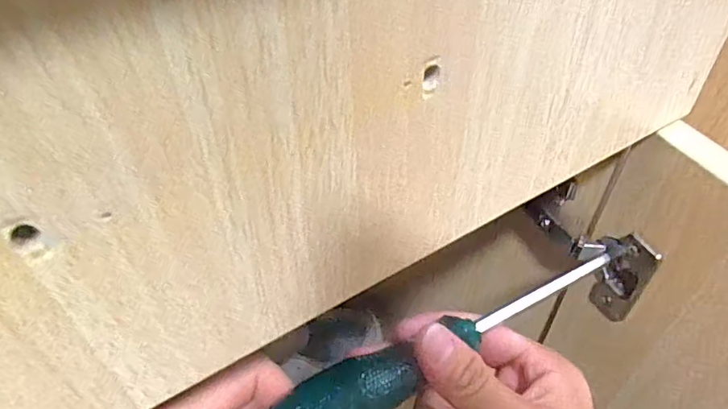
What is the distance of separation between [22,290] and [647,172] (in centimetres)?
25.7

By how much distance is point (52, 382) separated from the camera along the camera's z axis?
0.123 m

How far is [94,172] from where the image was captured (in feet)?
0.318

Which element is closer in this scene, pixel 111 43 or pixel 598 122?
pixel 111 43

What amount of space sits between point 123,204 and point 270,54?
4.2cm

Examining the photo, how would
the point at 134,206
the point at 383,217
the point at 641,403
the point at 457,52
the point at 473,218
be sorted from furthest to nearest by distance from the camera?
the point at 641,403
the point at 473,218
the point at 383,217
the point at 457,52
the point at 134,206

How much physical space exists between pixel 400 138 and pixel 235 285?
0.060 m

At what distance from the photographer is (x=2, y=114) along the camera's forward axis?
0.082 meters

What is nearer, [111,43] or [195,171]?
[111,43]

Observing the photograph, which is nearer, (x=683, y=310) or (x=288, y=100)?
(x=288, y=100)

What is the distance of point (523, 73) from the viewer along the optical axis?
154mm

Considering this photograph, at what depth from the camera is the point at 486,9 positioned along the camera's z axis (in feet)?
0.424

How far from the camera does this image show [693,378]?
267 mm

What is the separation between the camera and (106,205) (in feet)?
0.335

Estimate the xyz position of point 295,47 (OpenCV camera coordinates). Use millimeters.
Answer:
(-14, -32, 105)

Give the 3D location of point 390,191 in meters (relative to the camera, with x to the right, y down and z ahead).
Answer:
(0.008, -0.004, 0.153)

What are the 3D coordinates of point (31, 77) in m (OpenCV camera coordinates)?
(-0.052, -0.020, 0.081)

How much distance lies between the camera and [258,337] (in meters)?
0.159

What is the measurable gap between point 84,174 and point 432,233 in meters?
0.115

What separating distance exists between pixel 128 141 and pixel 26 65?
2.1 cm

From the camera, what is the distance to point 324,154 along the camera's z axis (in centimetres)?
12.8

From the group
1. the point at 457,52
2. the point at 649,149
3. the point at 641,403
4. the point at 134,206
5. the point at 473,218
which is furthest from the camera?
the point at 641,403

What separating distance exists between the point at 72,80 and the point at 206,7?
25 millimetres
